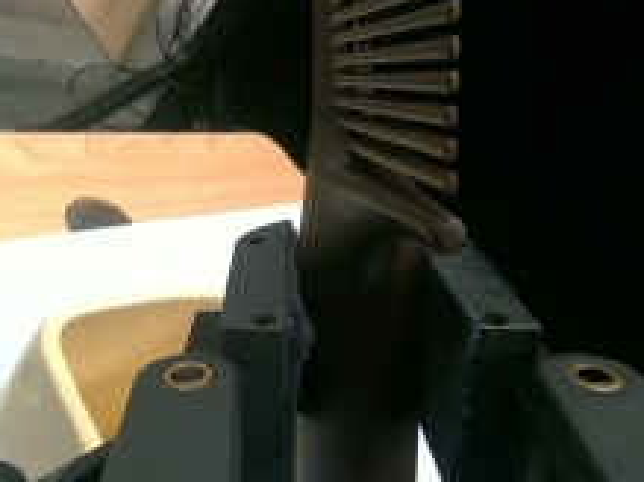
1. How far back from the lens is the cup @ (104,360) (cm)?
~20.5 cm
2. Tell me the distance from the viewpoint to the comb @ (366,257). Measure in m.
~0.092 m
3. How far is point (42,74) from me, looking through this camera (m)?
~1.640 m
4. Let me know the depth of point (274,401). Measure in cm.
~8.0 cm
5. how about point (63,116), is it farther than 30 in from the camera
yep
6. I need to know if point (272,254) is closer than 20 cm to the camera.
yep
